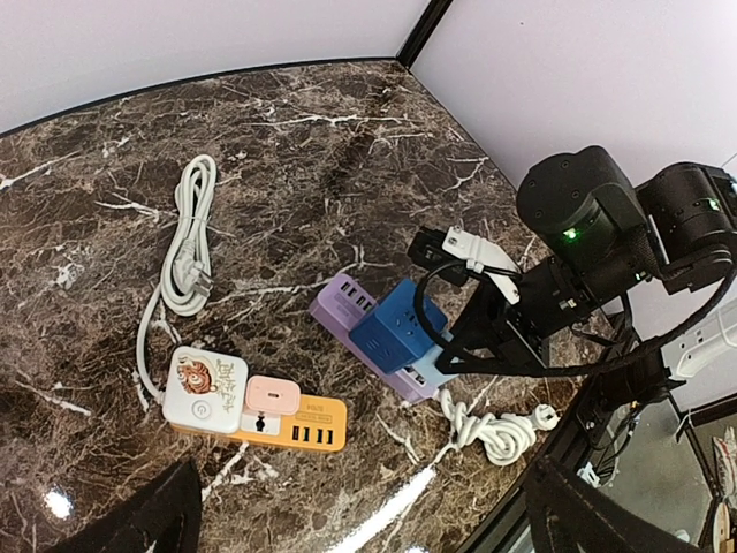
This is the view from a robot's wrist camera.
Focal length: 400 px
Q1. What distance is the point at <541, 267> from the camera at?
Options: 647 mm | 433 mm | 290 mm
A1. 290 mm

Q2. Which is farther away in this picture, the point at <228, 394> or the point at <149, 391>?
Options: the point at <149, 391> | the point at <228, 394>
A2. the point at <149, 391>

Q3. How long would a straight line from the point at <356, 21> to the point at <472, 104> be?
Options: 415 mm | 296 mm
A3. 296 mm

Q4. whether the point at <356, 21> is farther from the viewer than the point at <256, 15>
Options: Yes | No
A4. Yes

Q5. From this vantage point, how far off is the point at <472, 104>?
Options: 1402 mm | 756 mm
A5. 756 mm

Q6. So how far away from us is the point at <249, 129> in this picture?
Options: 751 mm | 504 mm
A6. 504 mm

